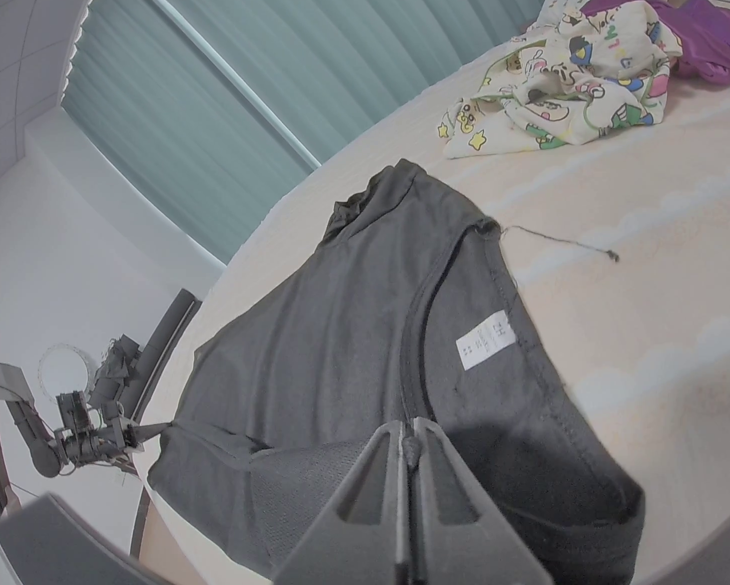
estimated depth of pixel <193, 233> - 226.4 cm
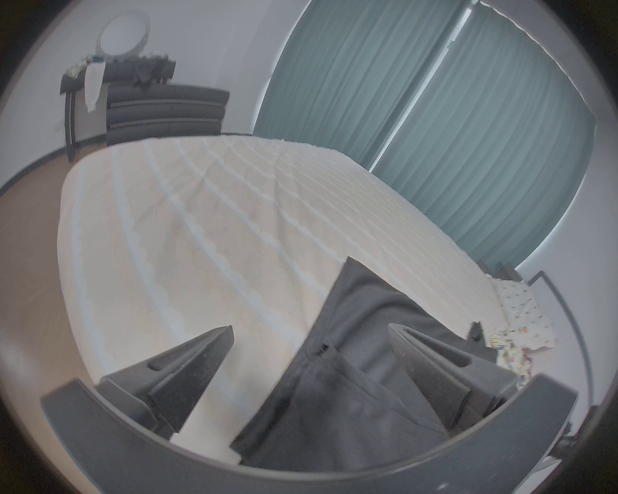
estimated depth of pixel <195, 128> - 122.0 cm
